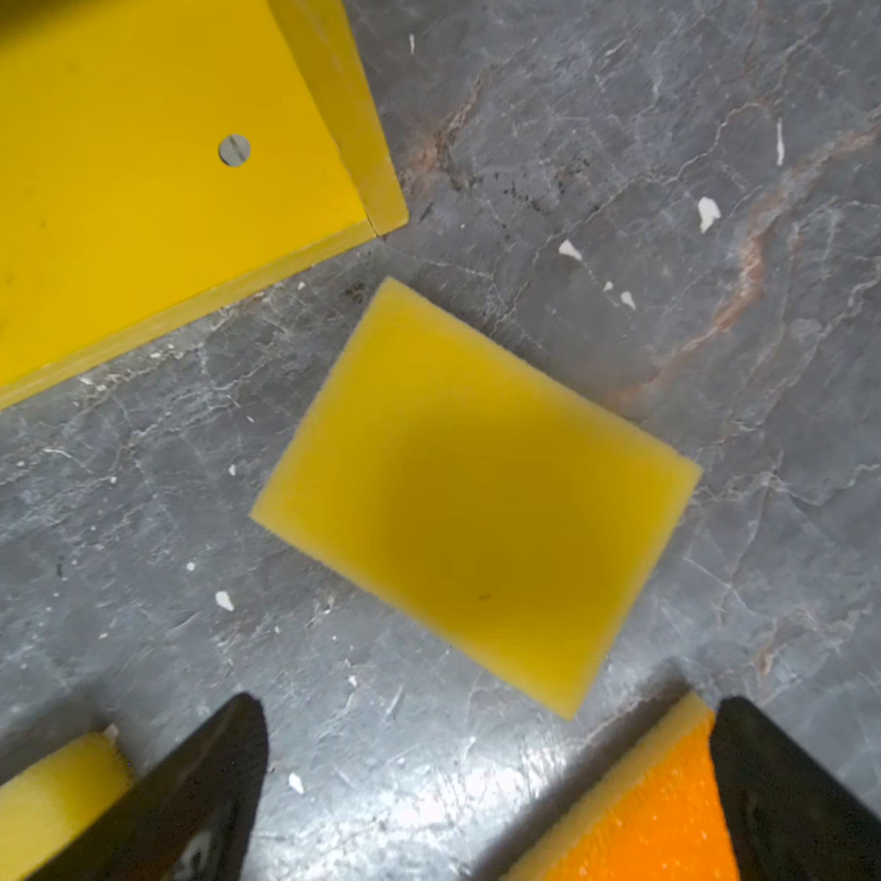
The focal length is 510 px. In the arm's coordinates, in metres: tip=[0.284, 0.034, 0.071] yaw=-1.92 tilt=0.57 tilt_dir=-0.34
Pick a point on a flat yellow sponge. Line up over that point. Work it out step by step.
Flat yellow sponge: pixel (473, 501)
Where the gripper would land: (501, 651)
Offset right in the picture ~ -0.008 m
Offset up in the picture ~ 0.036 m
Picture right, in the arm's axes = (cos(yaw), sin(yaw)) = (cos(-1.92), sin(-1.92)) = (-0.342, -0.940)
Picture up, in the arm's axes = (-sin(yaw), cos(yaw)) = (0.940, -0.342)
Move = offset right * picture right + offset up * picture up = -0.008 * (-0.342, -0.940) + 0.036 * (0.940, -0.342) = (0.037, -0.005) m
Target = tip + move = (0.284, 0.034) + (0.037, -0.005) = (0.321, 0.029) m
Length of the move = sqrt(0.037**2 + (-0.005)**2) = 0.037 m
Lined up before the move (within 0.02 m)? 0.037 >= 0.02, so no
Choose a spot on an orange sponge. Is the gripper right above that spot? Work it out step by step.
Orange sponge: pixel (646, 823)
Where the gripper would land: (501, 651)
Offset right in the picture ~ 0.041 m
Offset up in the picture ~ -0.045 m
Picture right, in the arm's axes = (cos(yaw), sin(yaw)) = (cos(-1.92), sin(-1.92)) = (-0.342, -0.940)
Picture up, in the arm's axes = (-sin(yaw), cos(yaw)) = (0.940, -0.342)
Move = offset right * picture right + offset up * picture up = 0.041 * (-0.342, -0.940) + (-0.045) * (0.940, -0.342) = (-0.056, -0.023) m
Target = tip + move = (0.284, 0.034) + (-0.056, -0.023) = (0.228, 0.011) m
Length of the move = sqrt((-0.056)**2 + (-0.023)**2) = 0.061 m
Lined up (within 0.02 m)? 0.061 >= 0.02, so no
